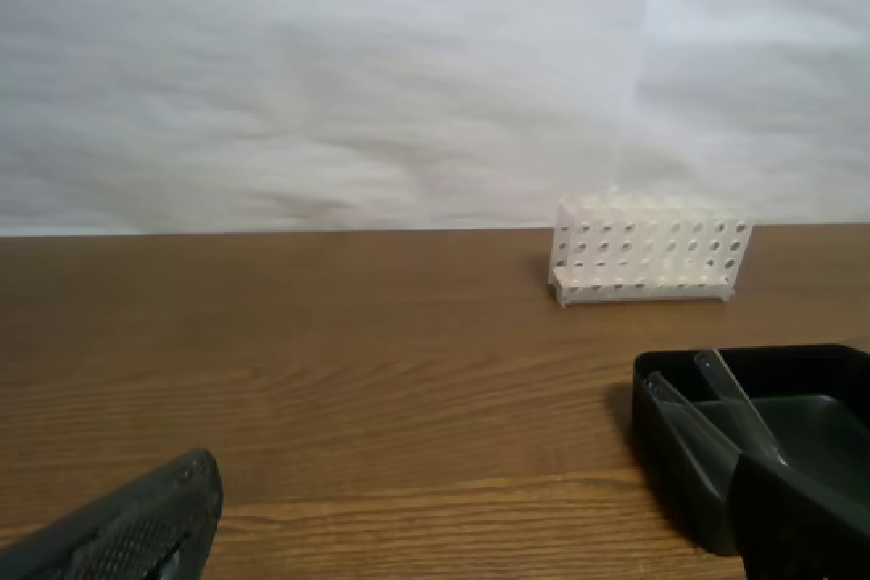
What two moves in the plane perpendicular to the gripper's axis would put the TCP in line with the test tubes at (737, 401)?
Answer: The gripper should go 177 millimetres right and 165 millimetres down.
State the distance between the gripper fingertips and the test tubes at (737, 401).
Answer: 341 millimetres, roughly.
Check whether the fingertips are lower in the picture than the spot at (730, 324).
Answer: Yes.
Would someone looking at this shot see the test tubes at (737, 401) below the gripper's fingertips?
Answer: No.
